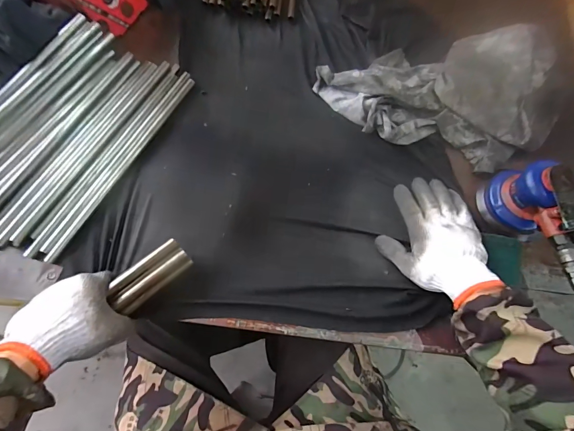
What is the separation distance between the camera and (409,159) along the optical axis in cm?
50.5

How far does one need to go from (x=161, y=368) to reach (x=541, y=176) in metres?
0.64

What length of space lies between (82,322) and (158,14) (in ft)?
1.80

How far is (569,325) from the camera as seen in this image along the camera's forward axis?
1.438ft

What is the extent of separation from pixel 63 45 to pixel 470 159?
26.12 inches

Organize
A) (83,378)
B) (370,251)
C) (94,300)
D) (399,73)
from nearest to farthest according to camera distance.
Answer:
(94,300)
(370,251)
(399,73)
(83,378)

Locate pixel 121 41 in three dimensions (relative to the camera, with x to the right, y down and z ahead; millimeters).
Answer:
(-286, -300, 575)

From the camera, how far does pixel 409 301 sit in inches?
16.98

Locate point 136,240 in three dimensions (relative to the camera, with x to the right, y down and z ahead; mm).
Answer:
(-216, 37, 467)

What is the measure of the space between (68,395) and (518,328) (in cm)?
120.8

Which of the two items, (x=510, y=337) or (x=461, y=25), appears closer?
(x=510, y=337)

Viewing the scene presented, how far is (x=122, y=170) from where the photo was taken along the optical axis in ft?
1.65

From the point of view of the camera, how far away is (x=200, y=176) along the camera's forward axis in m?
0.51

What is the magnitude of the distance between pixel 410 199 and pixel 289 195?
0.18 meters

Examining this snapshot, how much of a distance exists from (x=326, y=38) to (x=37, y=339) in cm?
61.2

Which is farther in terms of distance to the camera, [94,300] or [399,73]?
[399,73]

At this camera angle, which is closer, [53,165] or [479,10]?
[53,165]

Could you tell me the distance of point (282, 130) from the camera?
0.53m

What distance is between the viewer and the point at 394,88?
508 millimetres

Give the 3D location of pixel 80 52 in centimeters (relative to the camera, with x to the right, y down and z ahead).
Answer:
(-32.4, -25.5, 52.4)

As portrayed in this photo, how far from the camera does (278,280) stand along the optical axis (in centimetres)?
45.8

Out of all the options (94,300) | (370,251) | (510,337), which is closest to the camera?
(510,337)

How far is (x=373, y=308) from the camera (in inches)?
16.82
